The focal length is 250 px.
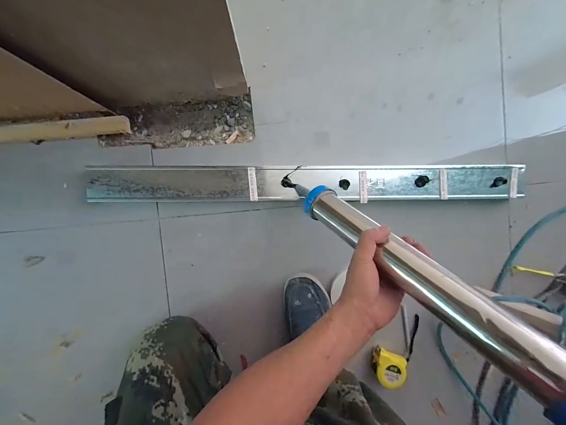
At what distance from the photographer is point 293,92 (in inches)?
21.53

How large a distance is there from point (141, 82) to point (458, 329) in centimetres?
61.6

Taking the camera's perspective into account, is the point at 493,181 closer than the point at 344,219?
No

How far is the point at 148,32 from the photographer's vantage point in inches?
17.30

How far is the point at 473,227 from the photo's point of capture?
59.4 cm

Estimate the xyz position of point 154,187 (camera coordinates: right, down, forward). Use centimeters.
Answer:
(-26.4, -5.1, 51.4)

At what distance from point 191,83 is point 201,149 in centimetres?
13.6

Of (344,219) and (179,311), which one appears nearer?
(344,219)

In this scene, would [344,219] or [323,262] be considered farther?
[323,262]

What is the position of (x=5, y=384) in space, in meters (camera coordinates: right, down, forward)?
(-0.640, 0.397, 0.575)

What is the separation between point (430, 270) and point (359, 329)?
0.360 feet

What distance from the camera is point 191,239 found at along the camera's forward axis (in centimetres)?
55.5

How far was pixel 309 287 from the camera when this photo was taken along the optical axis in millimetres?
534

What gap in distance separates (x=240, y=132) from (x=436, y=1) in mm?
513

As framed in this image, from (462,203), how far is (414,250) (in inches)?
14.31

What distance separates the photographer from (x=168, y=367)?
1.362ft

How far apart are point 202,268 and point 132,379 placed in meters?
0.220

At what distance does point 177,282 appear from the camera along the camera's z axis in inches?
21.96

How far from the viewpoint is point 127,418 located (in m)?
0.373

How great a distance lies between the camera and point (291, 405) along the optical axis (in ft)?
0.877

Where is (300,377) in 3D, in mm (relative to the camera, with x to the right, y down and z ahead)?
(20, 183, 277)
